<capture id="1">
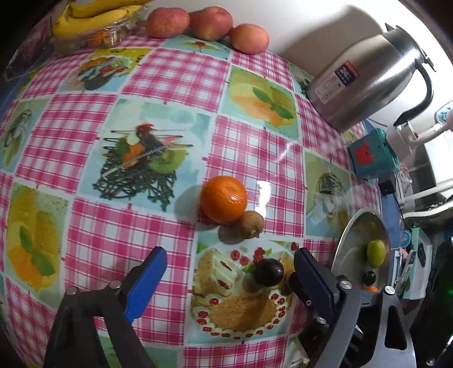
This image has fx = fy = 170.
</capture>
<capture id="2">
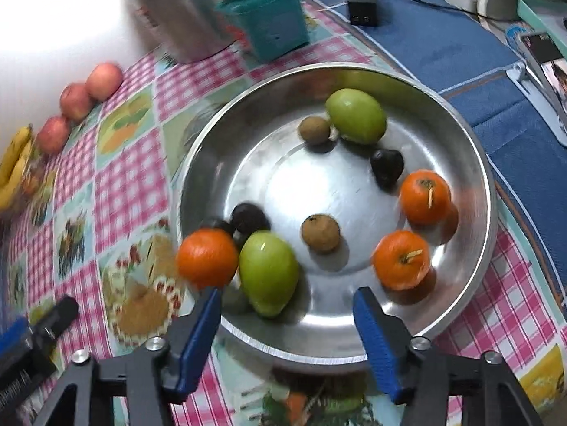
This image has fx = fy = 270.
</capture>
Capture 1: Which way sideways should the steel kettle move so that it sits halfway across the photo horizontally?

left

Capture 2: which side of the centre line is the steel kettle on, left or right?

left

